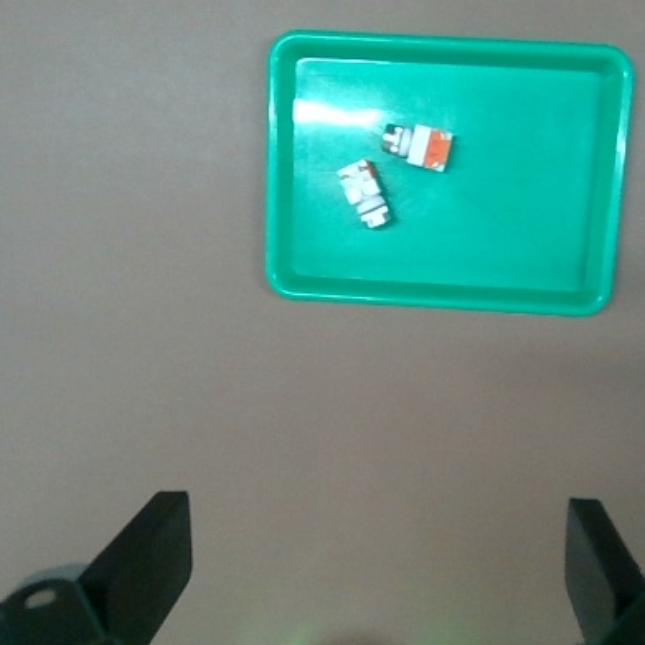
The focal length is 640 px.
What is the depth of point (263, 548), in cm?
70.5
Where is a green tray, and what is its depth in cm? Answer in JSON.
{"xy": [510, 230], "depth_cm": 63.5}
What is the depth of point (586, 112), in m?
0.612
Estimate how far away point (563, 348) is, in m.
0.654
